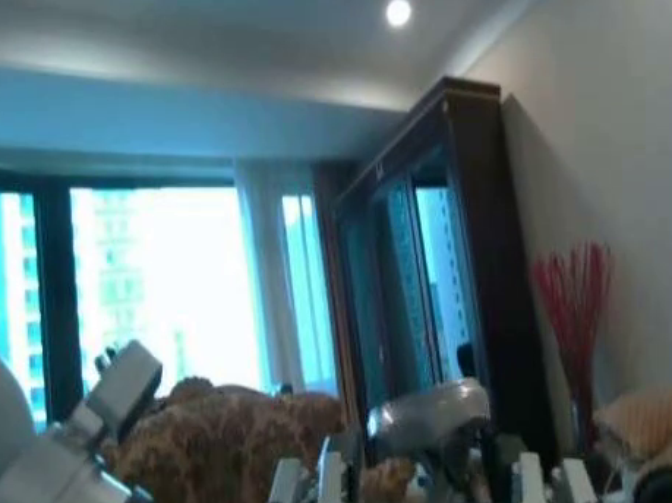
Along the camera's viewing axis, pixel [458, 160] is 2.5 meters out.
Looking at pixel [318, 323] and pixel [545, 94], what sits nearer the lens is pixel [545, 94].
Pixel [147, 318] sits 3.6 meters from the camera.
Measured in 3D, the distance from pixel [75, 246] to pixel [458, 160] is 2.7 meters.
